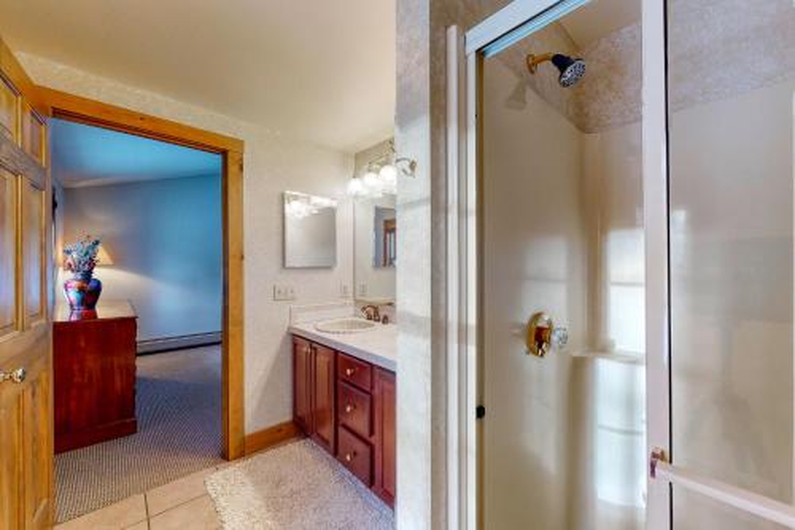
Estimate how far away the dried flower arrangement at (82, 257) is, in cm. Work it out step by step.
Edges: (85, 237), (85, 278)
Physical size ≈ 33.2 cm
Size in pixels = 278 − 237 = 41 px
Focal length ≈ 330 px
Depth = focal length × physical size ÷ size in pixels = 330 × 33.2 ÷ 41 = 267.2 cm
